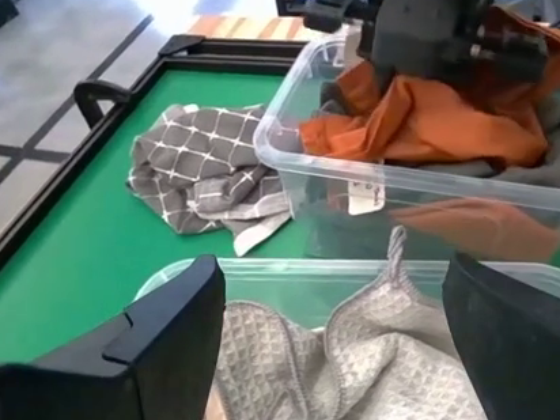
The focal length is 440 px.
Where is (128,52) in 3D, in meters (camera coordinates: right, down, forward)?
(-0.874, -0.911, 2.535)

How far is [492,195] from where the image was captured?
0.894 feet

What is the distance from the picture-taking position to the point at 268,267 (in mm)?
257

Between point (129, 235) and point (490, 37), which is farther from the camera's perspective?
point (129, 235)

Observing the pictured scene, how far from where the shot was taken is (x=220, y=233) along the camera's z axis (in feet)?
1.546

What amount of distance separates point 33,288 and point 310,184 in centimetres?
31.5

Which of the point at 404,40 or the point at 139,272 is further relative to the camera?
the point at 139,272

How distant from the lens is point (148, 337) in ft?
0.215

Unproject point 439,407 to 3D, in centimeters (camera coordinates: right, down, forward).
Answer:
(8.2, 10.1, 22.3)

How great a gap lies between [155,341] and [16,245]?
1.666ft

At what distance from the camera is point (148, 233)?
0.486 m

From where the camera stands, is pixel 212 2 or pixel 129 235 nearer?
pixel 129 235

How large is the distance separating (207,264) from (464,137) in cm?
24.5

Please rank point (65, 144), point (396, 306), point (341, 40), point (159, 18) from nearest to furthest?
1. point (396, 306)
2. point (341, 40)
3. point (65, 144)
4. point (159, 18)

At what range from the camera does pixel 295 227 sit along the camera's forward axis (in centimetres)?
45.4

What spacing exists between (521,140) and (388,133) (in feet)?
0.292

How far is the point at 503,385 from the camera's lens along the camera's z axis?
0.080 meters

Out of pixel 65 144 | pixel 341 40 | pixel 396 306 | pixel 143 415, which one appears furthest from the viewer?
pixel 65 144

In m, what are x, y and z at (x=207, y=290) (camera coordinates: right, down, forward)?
(-0.014, 0.016, 0.087)

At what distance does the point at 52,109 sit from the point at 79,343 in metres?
2.523

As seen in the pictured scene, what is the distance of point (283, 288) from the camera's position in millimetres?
260

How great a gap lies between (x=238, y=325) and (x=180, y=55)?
0.590 m

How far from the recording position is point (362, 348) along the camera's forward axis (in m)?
0.245
